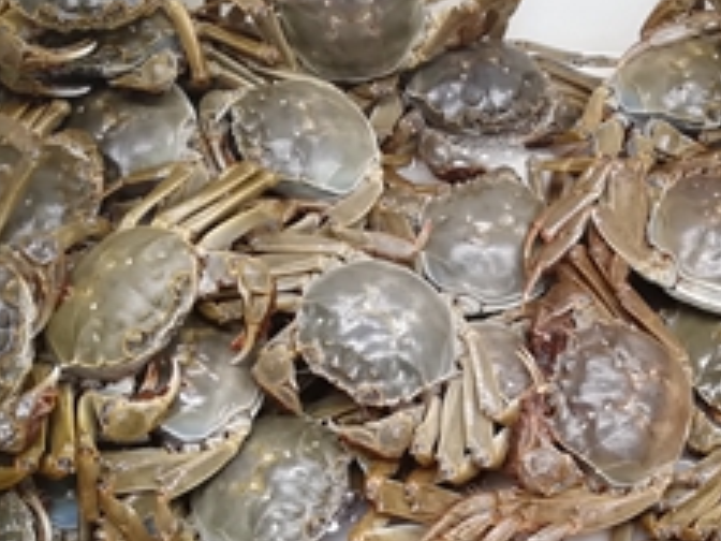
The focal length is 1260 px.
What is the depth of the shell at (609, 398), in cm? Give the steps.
Opposite edges: (618, 319), (618, 489)
Physical size ≈ 7.0 cm
Size in the image = 489 − 319 = 170 px
Depth = focal length × physical size / size in the image = 1260 × 7.0 / 170 = 51.9 cm
